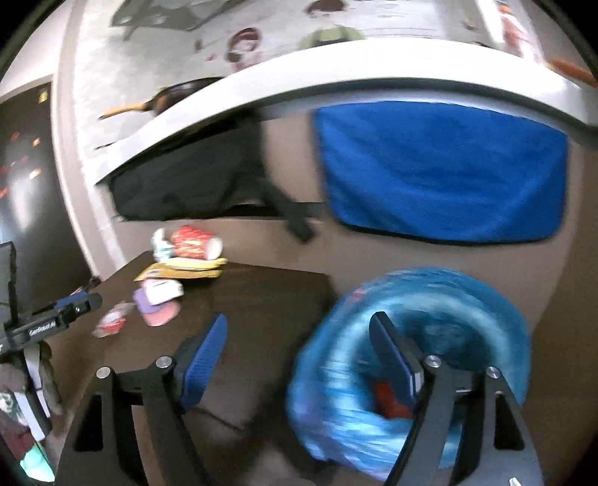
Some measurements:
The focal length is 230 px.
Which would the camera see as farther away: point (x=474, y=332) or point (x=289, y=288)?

Point (x=289, y=288).

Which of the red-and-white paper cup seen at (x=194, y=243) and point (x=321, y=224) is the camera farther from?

The red-and-white paper cup seen at (x=194, y=243).

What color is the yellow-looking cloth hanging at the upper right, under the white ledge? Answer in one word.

Blue

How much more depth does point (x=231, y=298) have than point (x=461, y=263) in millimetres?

Approx. 95 mm.

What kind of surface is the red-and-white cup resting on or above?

A dark brown tabletop

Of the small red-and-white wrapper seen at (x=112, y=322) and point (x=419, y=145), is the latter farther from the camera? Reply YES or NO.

NO.

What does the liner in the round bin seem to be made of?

Thin plastic

